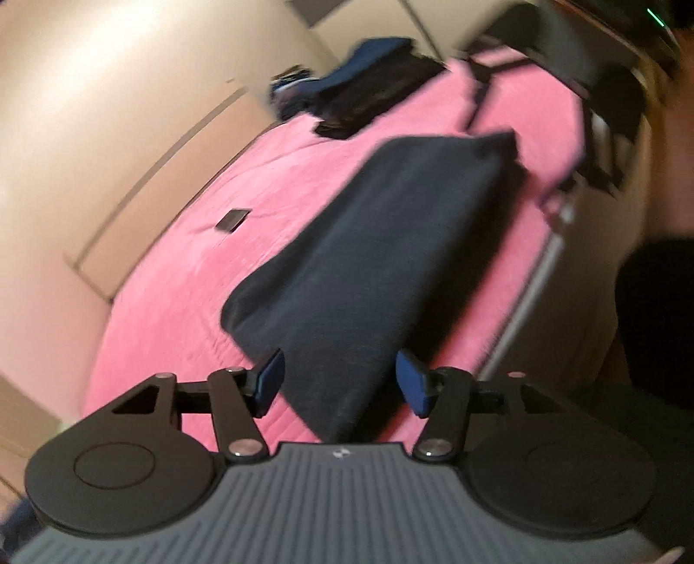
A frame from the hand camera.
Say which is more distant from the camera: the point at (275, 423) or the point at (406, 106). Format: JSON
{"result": "point at (406, 106)"}
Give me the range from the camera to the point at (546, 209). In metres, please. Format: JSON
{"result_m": 0.238}
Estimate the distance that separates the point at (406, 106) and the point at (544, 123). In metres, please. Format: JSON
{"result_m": 0.394}
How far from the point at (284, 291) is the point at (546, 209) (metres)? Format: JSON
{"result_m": 0.258}
